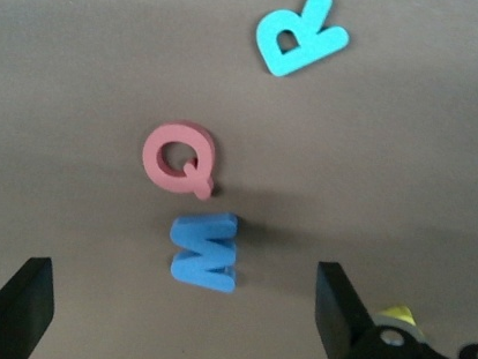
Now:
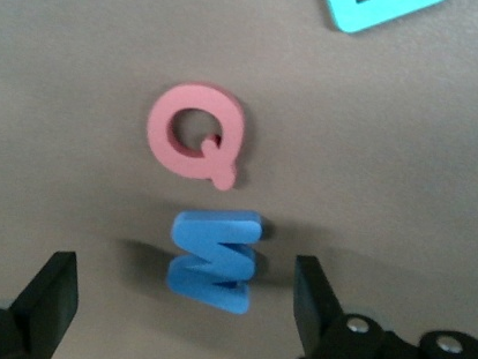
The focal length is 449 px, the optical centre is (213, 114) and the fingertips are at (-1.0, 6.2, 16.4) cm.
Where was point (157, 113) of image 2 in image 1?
[148, 146]
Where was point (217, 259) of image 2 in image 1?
[206, 251]
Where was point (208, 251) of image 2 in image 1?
[199, 246]
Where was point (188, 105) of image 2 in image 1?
[170, 139]
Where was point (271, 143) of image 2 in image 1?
[236, 160]
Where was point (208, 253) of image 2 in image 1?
[199, 247]
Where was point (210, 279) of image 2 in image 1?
[202, 267]
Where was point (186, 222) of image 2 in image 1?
[180, 225]
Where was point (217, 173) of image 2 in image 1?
[198, 188]
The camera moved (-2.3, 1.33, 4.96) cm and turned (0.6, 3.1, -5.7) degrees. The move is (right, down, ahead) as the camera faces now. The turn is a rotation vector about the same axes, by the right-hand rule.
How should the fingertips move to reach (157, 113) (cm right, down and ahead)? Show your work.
In image 1: (148, 146)
Lens distortion: small
Without the rotation = (148, 146) rotated by (-0.6, -3.1, 5.7) degrees = (120, 143)
Disparity in x = 120 - 157 = -37 px
Pixels from centre = 120 - 213 = -93 px
Depth = (focal length · move right - pixels from centre · move ahead) / disparity = (449 · (-2.3) - (-93) · 4.96) / (-37) = (-1032.7 - (-461.28)) / (-37) = -571.42 / (-37) = 15.4 cm
Right of the camera = (x - centre x) · depth / focal length = (157 - 213) · 15.4 / 449 = -1.9 cm
Down from the camera = (y - centre y) · depth / focal length = (113 - 114) · 15.4 / 449 = 0.0 cm
From the fingertips = (right, down, depth) - fingertips = (-1.9, 0.0, 15.4) - (-1.0, 6.2, 16.4) = (-0.9, -6.2, -1.0) cm
Would the fingertips close on that exact spot? no
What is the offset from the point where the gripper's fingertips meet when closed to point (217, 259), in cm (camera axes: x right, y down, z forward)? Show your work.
In image 1: (206, 251)
Lens distortion: small
Without the rotation = (206, 251) rotated by (-0.6, -3.1, 5.7) degrees = (168, 254)
Disparity in x = 168 - 217 = -49 px
Pixels from centre = 168 - 213 = -45 px
Depth = (focal length · move right - pixels from centre · move ahead) / disparity = (449 · (-2.3) - (-45) · 4.96) / (-49) = (-1032.7 - (-223.2)) / (-49) = -809.5 / (-49) = 16.5 cm
Right of the camera = (x - centre x) · depth / focal length = (217 - 213) · 16.5 / 449 = 0.1 cm
Down from the camera = (y - centre y) · depth / focal length = (259 - 114) · 16.5 / 449 = 5.3 cm
From the fingertips = (right, down, depth) - fingertips = (0.1, 5.3, 16.5) - (-1.0, 6.2, 16.4) = (1.1, -0.9, 0.1) cm
Would the fingertips close on that exact spot? yes
